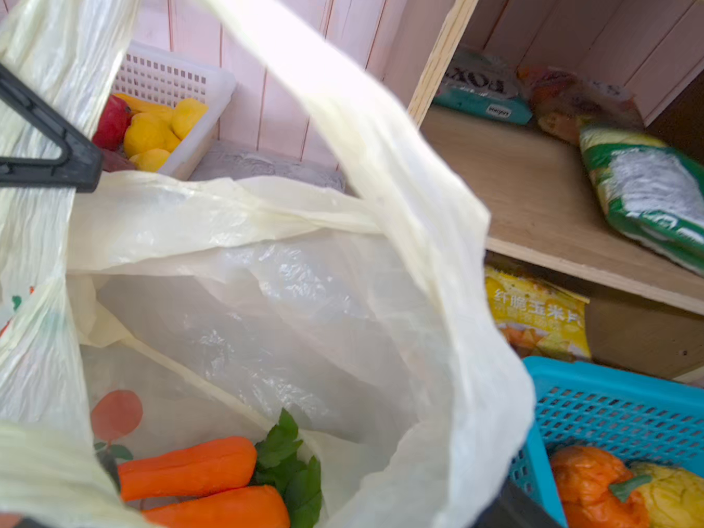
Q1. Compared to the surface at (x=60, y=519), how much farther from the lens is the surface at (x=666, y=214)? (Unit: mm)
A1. 230 mm

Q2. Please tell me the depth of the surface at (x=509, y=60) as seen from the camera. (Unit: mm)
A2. 508 mm

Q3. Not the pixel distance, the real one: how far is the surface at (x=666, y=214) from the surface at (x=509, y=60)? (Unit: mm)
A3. 309 mm

